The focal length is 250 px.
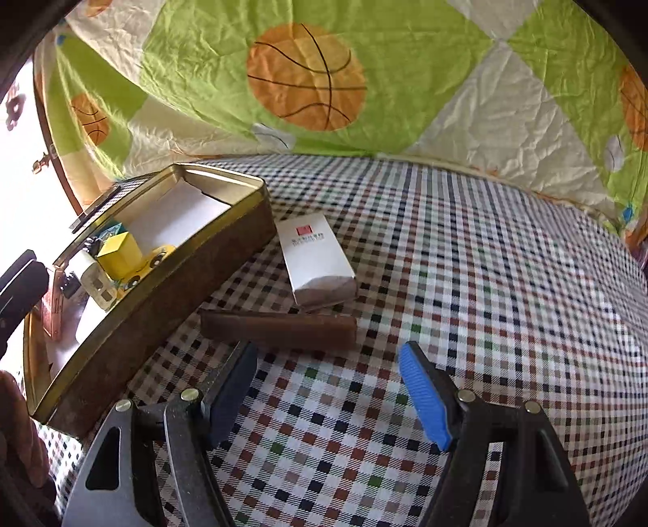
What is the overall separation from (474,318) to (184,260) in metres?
0.203

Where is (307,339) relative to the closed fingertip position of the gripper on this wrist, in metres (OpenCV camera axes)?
(-0.012, -0.002, 0.009)

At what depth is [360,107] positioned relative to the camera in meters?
0.250

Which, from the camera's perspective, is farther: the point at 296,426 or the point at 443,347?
the point at 443,347

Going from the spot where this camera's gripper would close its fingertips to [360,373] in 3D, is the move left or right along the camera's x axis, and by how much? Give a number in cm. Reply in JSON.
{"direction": "right", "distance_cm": 1.8}

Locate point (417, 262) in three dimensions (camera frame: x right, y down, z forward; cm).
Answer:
(7.3, -1.3, 19.0)

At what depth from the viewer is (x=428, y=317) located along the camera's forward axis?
15.7 centimetres

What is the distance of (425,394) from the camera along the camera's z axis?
79 mm

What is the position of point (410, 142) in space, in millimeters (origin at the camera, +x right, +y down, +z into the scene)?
(108, -177, 275)

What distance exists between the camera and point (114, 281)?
147 mm

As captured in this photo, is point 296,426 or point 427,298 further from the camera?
point 427,298

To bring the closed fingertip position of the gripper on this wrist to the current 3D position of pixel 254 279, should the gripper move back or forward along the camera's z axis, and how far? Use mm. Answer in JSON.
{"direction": "forward", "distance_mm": 59}

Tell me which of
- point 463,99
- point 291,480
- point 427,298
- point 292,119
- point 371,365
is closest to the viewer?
point 291,480

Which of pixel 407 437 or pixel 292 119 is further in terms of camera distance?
pixel 292 119

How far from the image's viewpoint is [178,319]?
159 millimetres

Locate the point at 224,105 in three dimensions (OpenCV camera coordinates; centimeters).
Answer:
(-14.9, -25.3, 27.5)

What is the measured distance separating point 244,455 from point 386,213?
23.2cm

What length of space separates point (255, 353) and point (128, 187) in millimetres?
541

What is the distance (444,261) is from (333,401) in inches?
5.47

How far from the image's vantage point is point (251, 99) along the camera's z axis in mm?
263

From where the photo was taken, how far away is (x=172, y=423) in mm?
54

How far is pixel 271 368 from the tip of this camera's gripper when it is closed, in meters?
0.040

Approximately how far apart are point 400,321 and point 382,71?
0.892 ft

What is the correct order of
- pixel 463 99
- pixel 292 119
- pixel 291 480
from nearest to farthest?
pixel 291 480 → pixel 463 99 → pixel 292 119

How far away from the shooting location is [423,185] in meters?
0.268

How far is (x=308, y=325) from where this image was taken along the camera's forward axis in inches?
5.40

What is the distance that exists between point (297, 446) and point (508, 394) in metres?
0.130
